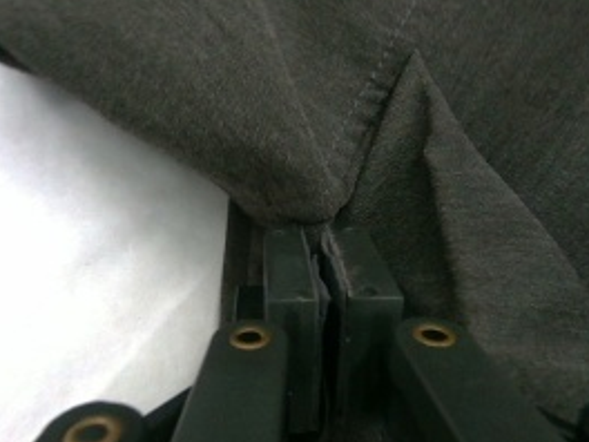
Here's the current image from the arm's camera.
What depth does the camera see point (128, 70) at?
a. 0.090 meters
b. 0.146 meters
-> a
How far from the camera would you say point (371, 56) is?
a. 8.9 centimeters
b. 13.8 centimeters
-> b
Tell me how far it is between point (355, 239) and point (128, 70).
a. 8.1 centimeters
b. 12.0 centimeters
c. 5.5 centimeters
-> c
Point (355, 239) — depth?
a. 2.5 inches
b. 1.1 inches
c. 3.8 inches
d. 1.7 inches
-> c
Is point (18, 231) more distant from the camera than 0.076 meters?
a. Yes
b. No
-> a
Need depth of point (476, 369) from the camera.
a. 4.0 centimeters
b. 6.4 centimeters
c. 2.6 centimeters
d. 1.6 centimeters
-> b
